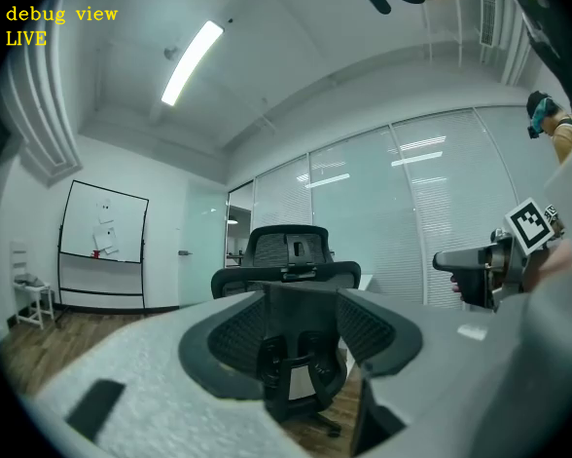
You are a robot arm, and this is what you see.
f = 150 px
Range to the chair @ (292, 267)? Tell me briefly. Estimated at 1.3 ft.
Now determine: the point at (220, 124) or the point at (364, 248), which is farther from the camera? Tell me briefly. My answer is the point at (220, 124).
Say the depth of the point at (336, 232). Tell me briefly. 5.0 ft from the camera.
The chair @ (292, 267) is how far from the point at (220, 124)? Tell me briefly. About 10.5 ft.
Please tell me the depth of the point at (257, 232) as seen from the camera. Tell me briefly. 1.6 ft or so.
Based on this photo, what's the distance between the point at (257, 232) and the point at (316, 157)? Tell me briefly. Roughly 5.5 ft in a straight line.
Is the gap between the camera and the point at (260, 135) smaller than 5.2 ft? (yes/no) no
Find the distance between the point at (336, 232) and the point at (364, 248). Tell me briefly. Estimated: 1.1 ft.
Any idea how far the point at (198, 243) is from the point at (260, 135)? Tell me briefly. I'd say 7.9 ft.
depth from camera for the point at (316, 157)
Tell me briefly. The camera is 5.8 ft from the point at (316, 157).
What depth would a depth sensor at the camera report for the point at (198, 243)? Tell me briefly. It's 8.3 ft away.
